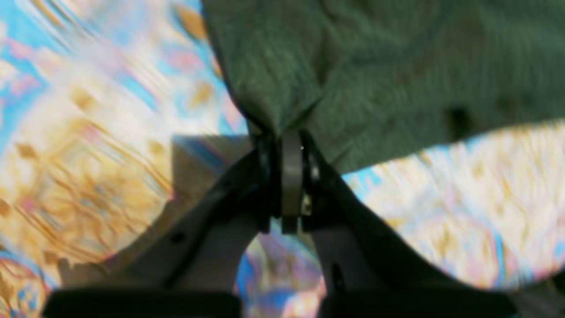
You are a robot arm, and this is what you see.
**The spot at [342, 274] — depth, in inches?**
2.8

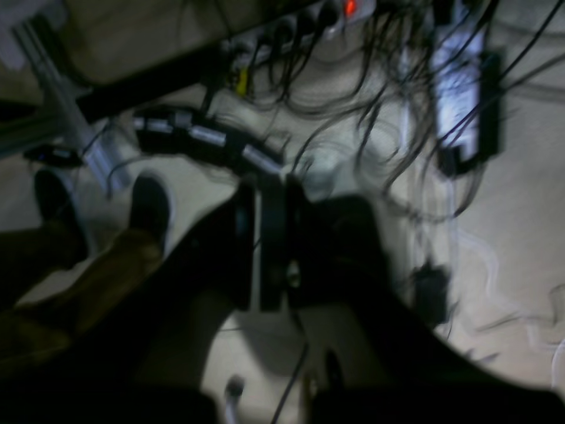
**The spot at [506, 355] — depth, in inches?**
15.0

